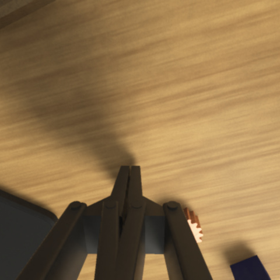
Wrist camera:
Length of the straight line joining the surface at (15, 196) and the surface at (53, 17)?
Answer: Close to 109 mm.
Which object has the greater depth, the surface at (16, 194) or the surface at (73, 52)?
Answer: The surface at (16, 194), it's more distant.
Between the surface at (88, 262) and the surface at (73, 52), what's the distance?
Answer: My estimate is 146 mm.
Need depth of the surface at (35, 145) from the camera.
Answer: The surface at (35, 145) sits about 138 mm away.
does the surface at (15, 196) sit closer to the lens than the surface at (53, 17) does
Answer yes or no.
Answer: no
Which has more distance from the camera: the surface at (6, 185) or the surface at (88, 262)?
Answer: I'd go with the surface at (88, 262).
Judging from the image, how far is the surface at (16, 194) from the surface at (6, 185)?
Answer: About 9 mm.
